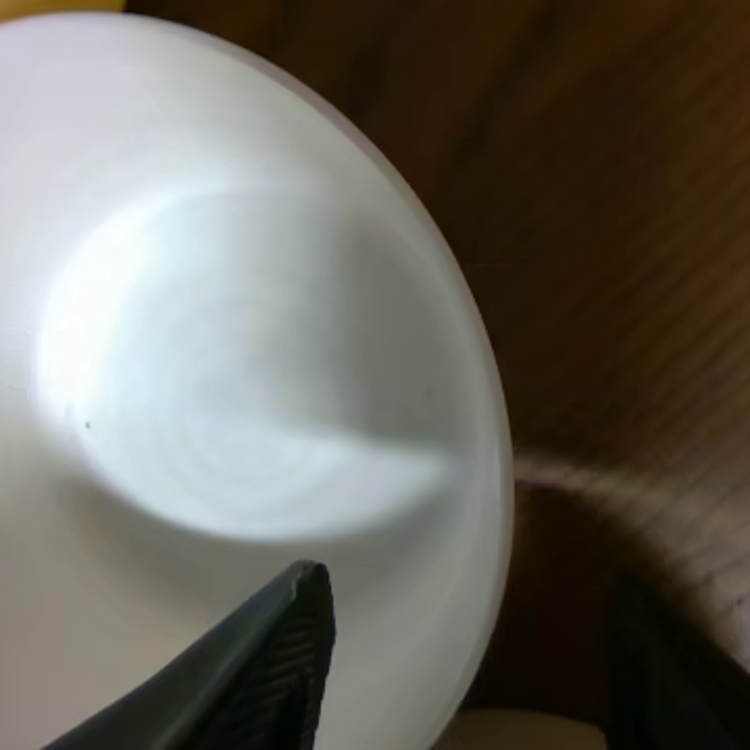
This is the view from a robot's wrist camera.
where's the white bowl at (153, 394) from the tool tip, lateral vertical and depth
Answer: Left: 6.4 cm; up: 0.8 cm; forward: 5.4 cm
